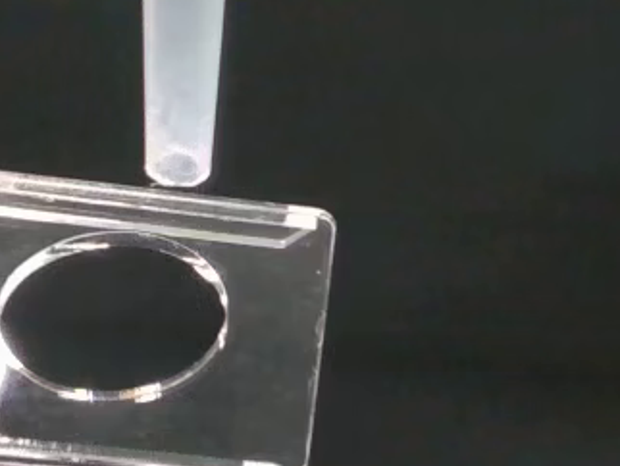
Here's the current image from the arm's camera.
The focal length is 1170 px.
**Question:** For this image, is the camera closer to the spot at pixel (266, 457) or not, when compared with the spot at pixel (493, 62)?
**Answer:** Yes.

**Question:** depth of the spot at pixel (526, 309)
Reply in plain English.
**Answer:** Depth: 19.9 inches.

**Question:** What distance is the spot at pixel (83, 449) from the camera at? Reply in plain English.
**Answer:** Looks like 8.8 inches.

**Question:** Checking: how far is the spot at pixel (274, 362) from my camera right now? Reply in plain English.
**Answer:** Its depth is about 9.4 inches.

**Question:** Need depth of the spot at pixel (27, 368) from the camera. Reply in plain English.
**Answer:** That's 9.3 inches.

**Question:** Camera-to-spot at pixel (251, 35) range? Reply in plain English.
**Answer:** Roughly 25.4 inches from the viewpoint.

